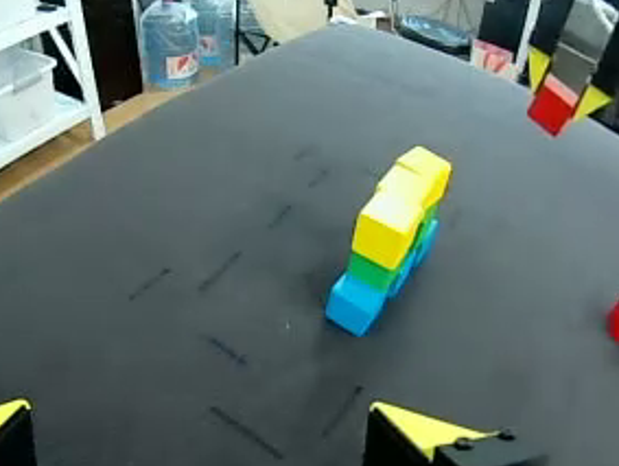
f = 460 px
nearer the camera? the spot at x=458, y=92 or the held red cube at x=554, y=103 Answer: The held red cube at x=554, y=103.
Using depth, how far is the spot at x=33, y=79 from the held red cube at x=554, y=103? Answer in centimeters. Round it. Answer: 157 cm.
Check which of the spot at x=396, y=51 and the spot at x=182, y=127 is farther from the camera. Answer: The spot at x=396, y=51.
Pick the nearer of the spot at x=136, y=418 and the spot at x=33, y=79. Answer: The spot at x=136, y=418.
